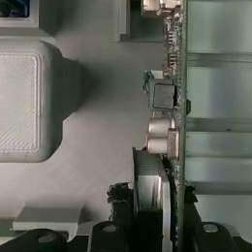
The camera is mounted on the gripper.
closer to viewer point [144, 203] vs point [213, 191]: point [144, 203]
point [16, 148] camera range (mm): 88
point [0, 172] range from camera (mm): 232
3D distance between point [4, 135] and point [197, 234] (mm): 61
